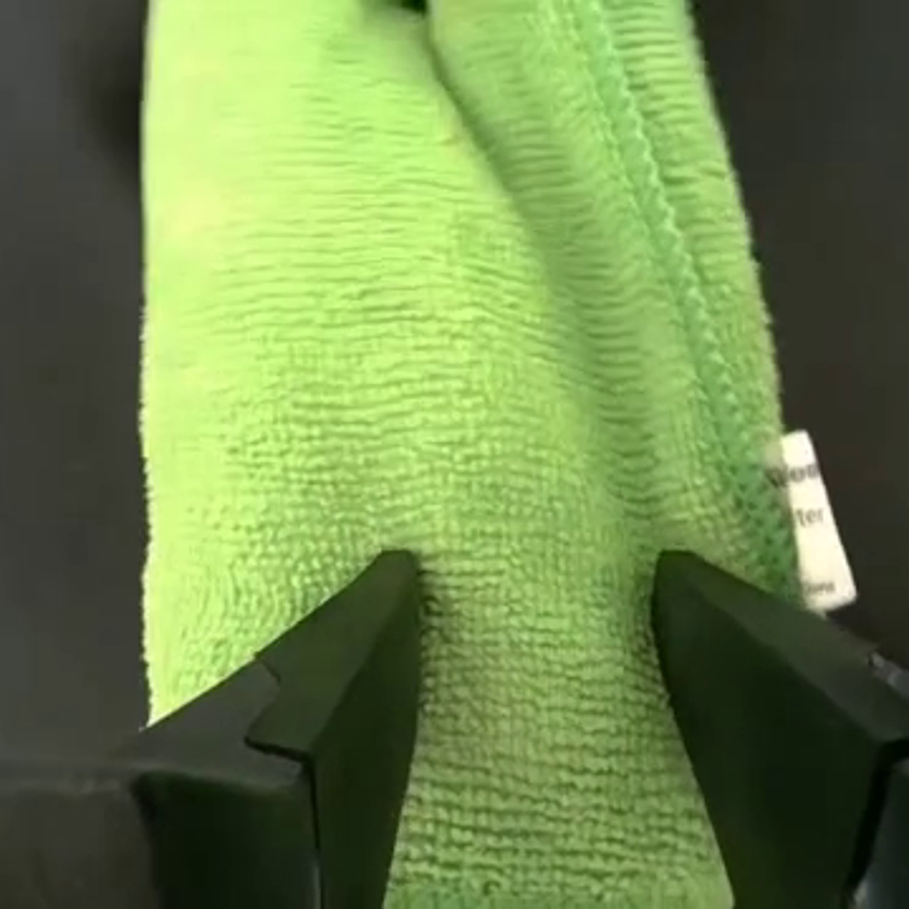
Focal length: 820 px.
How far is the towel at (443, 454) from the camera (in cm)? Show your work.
Physical size ≈ 8.5 cm
Edges: (145, 454), (776, 454)
Size in pixels = 776 − 145 = 631 px
Distance = focal length × physical size ÷ size in pixels = 820 × 8.5 ÷ 631 = 11.0 cm
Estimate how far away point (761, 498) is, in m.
0.106
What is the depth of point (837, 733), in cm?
6.4
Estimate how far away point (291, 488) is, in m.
0.105
